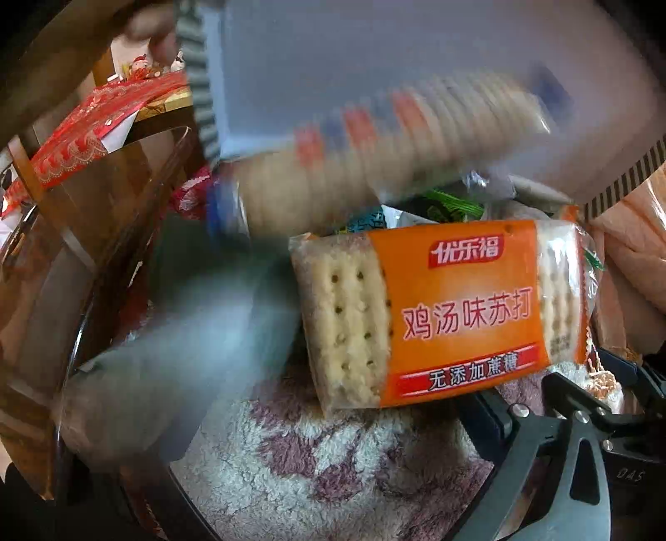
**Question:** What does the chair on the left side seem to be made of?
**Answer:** Dark, polished wood

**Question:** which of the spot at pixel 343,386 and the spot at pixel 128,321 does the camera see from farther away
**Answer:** The spot at pixel 128,321

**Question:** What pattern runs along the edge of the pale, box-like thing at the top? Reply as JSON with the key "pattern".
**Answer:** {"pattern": "stripes"}

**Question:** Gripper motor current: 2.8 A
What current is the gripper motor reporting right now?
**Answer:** 2.8 A

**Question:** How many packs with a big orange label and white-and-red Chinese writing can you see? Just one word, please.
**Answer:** One

